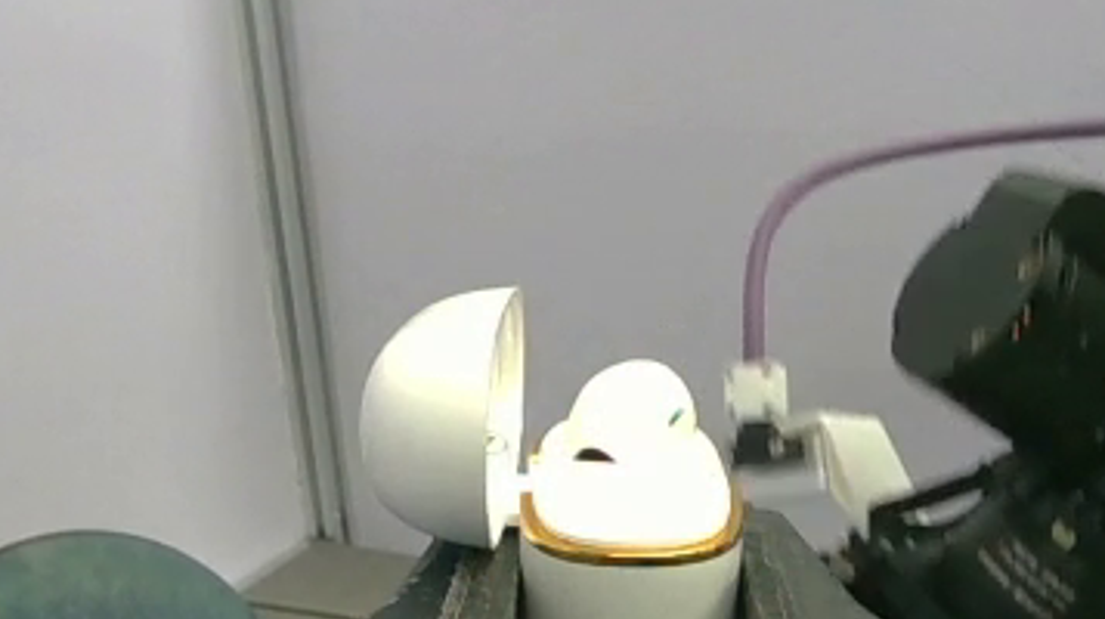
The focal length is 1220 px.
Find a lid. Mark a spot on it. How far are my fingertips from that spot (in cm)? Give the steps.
Where the fingertips would meet: at (631, 533), depth: about 14.9 cm
Lid: at (447, 385), depth: about 11.4 cm
Ahead = object depth - fingertip depth = 11.4 - 14.9 = -3.5 cm
Right of the fingertips: about -1.7 cm
Down from the fingertips: about -1.8 cm
Distance = sqrt(ahead^2 + right^2 + down^2) = sqrt((-3.5)^2 + (-1.7)^2 + (-1.8)^2) = 4.3 cm
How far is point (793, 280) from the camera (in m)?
0.817
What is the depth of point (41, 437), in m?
0.778
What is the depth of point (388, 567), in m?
0.952
